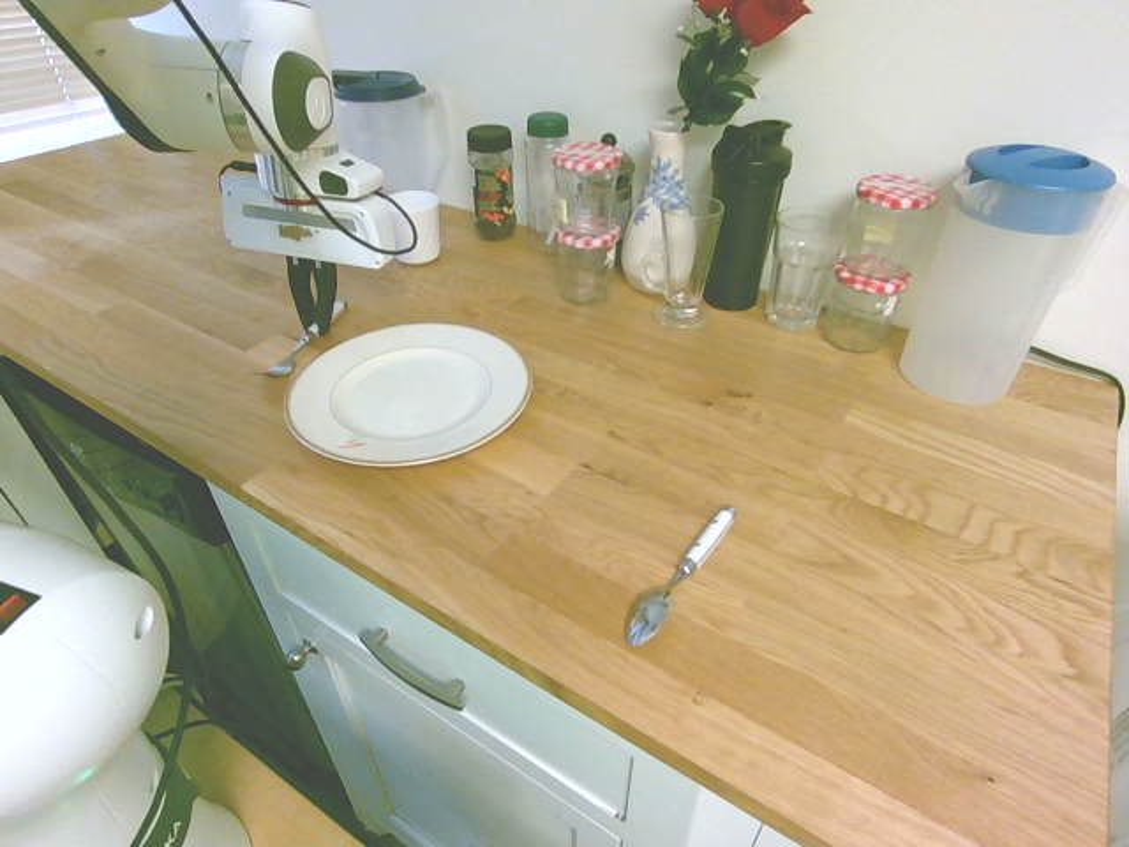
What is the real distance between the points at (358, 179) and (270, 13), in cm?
16.0
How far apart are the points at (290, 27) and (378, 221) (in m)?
0.191
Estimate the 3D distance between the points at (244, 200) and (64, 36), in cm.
27.5
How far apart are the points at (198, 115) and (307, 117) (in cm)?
9.0
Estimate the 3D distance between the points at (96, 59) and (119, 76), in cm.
3.0
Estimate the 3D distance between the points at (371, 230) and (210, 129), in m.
0.177
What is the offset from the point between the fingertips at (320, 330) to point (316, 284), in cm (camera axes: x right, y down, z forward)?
1.1, -4.8, -4.5
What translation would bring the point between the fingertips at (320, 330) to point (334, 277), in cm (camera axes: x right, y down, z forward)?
3.0, -5.7, -3.7
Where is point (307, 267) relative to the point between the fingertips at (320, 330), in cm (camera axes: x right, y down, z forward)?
0.0, -6.9, -4.2
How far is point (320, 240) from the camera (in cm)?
77.8
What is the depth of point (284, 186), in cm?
72.9
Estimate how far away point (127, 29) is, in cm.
56.2
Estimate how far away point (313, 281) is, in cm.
81.6
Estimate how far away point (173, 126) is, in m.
0.617
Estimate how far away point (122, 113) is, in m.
0.605
